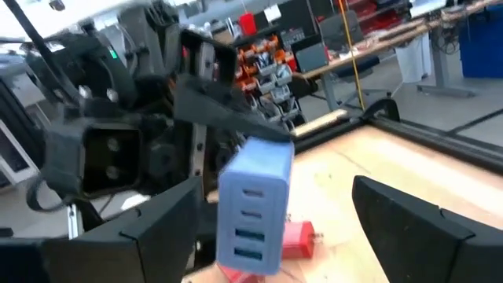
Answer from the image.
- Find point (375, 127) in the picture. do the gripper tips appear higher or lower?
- Lower
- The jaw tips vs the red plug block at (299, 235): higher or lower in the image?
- Higher
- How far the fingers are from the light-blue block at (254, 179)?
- 1.7 centimeters
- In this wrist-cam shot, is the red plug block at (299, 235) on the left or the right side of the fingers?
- Right
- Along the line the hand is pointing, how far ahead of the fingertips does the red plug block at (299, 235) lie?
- 18.2 centimeters
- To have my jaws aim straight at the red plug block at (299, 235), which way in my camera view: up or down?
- Down
